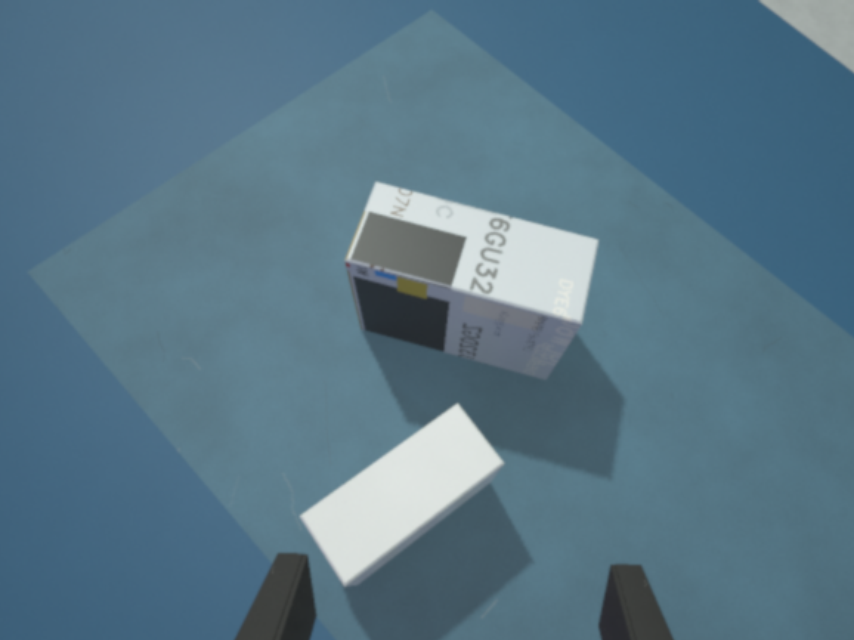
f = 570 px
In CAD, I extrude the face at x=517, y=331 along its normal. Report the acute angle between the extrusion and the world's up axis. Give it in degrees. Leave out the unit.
90
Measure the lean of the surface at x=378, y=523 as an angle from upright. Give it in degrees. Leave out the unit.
90
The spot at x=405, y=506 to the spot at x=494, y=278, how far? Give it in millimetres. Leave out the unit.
86
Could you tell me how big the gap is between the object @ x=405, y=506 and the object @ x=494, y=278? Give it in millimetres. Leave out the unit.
34
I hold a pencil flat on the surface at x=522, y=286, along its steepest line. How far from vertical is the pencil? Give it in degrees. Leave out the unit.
90
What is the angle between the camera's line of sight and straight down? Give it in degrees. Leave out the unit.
25
